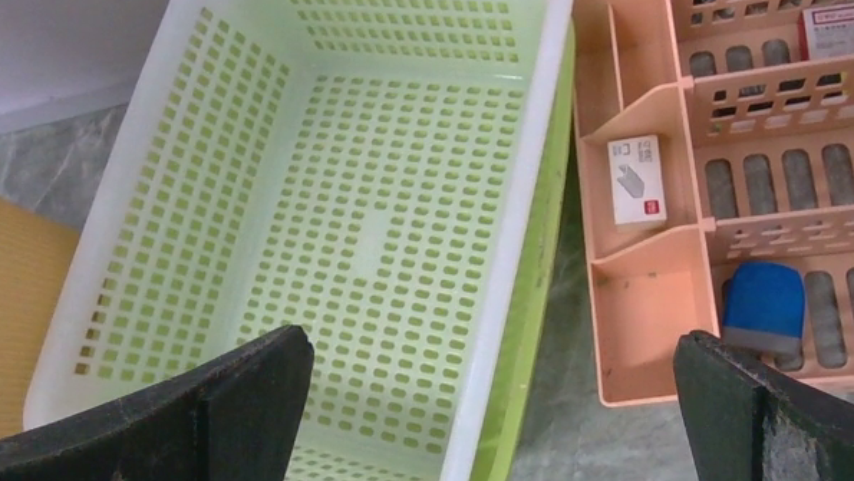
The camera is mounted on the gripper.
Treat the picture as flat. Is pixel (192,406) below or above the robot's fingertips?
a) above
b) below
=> b
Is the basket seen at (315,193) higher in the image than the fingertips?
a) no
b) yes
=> b
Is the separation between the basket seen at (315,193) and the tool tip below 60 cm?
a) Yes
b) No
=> a
